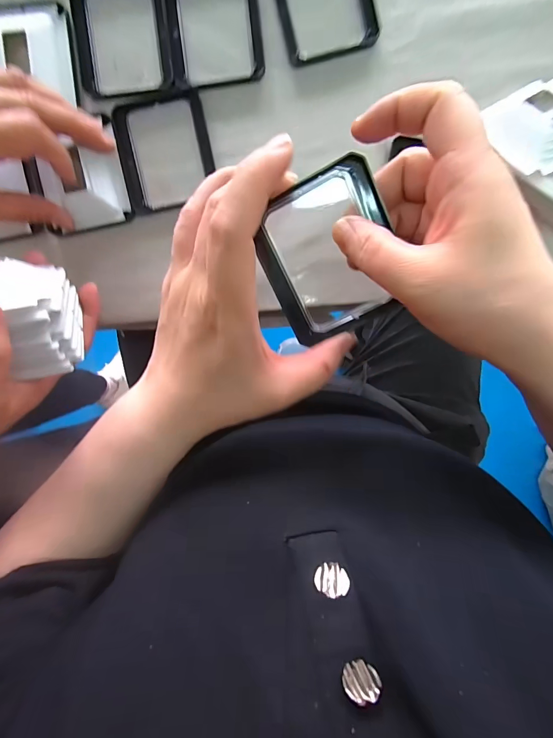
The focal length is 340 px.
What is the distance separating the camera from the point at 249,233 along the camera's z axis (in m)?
0.135

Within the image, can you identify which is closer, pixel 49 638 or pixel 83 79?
pixel 49 638

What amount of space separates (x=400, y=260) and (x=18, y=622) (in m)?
0.250

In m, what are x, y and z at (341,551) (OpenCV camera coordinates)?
(0.029, 0.082, 0.155)

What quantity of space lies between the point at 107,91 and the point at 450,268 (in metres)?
0.287

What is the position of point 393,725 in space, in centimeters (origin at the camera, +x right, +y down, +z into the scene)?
(4.1, 12.6, 12.1)

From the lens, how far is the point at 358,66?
258 millimetres

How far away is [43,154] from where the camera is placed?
0.226 m

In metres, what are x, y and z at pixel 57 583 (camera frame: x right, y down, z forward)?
(-0.126, 0.123, 0.198)

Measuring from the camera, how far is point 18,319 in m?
0.198

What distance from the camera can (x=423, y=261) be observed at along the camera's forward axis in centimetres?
14.3

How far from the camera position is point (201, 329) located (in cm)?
16.2

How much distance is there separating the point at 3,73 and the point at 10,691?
326 millimetres

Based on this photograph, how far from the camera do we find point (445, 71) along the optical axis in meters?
0.258

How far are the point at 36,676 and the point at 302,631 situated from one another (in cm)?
11.4

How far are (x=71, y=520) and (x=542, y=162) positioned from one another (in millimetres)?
376

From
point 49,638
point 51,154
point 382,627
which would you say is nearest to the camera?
point 382,627

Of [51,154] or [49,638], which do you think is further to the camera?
[51,154]

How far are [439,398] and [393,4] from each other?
0.355 meters

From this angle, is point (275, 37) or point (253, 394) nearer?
point (253, 394)

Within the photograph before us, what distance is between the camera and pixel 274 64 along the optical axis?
0.256 meters

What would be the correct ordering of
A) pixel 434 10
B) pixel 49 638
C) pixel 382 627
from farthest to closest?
pixel 434 10
pixel 49 638
pixel 382 627

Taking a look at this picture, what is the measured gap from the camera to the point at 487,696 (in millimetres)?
122
